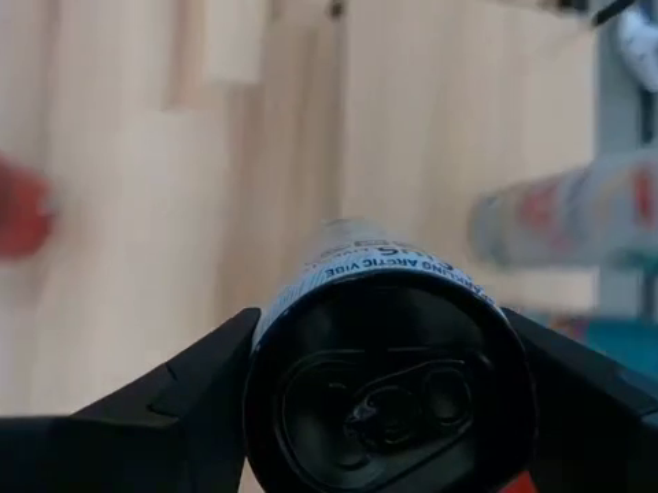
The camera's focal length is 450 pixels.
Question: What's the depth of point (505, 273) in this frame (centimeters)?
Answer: approximately 31.2cm

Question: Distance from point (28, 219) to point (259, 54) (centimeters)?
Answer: approximately 18.8cm

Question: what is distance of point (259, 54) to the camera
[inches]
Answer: approximately 12.9in

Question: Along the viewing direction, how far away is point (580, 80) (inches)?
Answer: approximately 13.2in

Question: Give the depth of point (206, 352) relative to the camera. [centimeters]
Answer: approximately 8.0cm

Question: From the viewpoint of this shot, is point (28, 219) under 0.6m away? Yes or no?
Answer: yes

